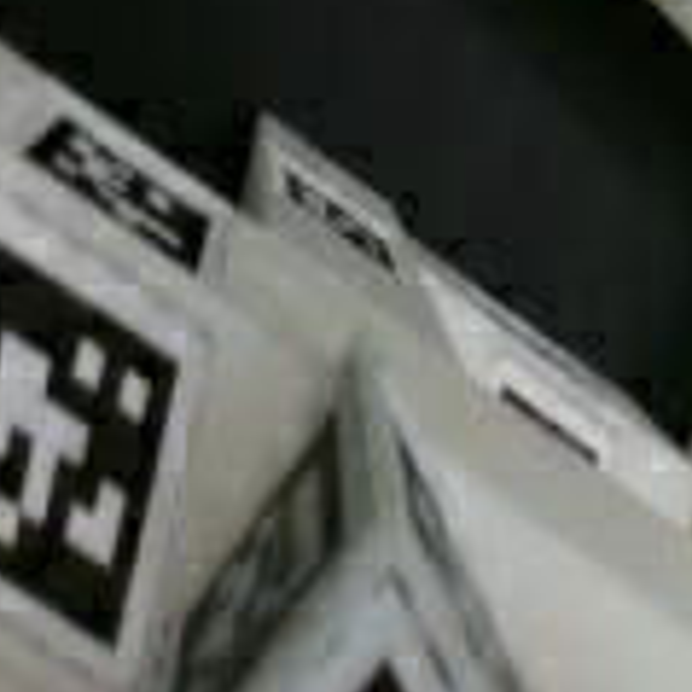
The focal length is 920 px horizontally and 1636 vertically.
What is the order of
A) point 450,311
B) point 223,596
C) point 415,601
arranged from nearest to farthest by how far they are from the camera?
point 415,601 < point 223,596 < point 450,311

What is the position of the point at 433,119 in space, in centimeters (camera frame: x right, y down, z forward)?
(1.8, -2.7, 19.3)

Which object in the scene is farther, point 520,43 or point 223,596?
point 520,43

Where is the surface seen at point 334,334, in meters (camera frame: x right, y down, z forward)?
(-0.001, -0.001, 0.102)

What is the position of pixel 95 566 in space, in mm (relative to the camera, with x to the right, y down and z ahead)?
(-27, 13, 96)

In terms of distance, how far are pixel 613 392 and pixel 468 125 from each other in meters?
0.044

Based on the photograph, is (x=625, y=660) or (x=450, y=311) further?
(x=450, y=311)

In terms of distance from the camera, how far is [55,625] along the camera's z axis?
97 mm

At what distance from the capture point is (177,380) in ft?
0.309

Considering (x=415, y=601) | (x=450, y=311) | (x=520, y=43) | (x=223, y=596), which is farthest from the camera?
(x=520, y=43)

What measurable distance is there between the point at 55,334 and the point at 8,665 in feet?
0.070

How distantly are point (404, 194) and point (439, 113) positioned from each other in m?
0.012

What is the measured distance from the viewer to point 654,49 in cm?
19.5

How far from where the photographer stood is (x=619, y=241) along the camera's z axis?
0.201 m

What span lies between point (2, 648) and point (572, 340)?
138 mm

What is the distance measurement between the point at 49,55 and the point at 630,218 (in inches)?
4.86

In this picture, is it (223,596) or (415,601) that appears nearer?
(415,601)

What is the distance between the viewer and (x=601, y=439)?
177 mm

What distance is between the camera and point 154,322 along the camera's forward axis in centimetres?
9.3

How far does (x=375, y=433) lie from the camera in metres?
0.078

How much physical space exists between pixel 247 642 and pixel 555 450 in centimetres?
5.5

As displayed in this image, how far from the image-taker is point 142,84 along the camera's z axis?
0.186 metres

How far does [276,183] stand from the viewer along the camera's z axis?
0.155 m
